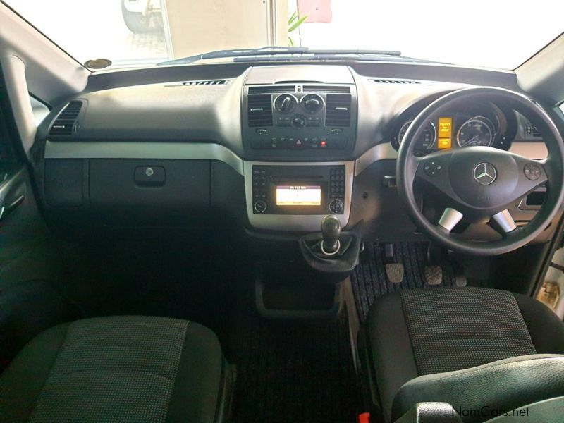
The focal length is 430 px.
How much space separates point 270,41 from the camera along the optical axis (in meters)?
2.68

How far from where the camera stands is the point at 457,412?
2.16 feet

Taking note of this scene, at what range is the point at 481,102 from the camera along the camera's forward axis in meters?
1.31

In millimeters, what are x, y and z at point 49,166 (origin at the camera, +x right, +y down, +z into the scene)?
(-805, -158, 1492)

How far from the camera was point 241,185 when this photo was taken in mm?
1434

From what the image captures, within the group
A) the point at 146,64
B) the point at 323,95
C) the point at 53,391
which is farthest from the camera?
the point at 146,64

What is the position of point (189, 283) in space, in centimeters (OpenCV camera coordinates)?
(-41, 32, 190)

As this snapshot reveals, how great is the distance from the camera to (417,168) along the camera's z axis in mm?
1224

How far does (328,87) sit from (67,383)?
3.62ft

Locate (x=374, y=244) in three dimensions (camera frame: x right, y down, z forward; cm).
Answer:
(43, 16, 200)

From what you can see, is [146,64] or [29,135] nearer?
[29,135]

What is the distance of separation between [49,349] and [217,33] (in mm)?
2183

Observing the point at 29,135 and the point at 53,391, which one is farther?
the point at 29,135

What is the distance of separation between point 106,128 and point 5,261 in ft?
1.75

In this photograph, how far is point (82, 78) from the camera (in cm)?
165

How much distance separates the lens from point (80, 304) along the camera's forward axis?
179cm

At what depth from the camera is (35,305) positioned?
4.95 feet

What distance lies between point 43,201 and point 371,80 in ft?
4.07

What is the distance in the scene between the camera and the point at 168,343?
3.75ft

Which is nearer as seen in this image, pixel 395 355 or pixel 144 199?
pixel 395 355

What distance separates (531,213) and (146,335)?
1308 millimetres

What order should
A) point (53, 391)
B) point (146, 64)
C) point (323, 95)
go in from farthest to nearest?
1. point (146, 64)
2. point (323, 95)
3. point (53, 391)

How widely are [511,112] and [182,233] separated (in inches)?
47.9
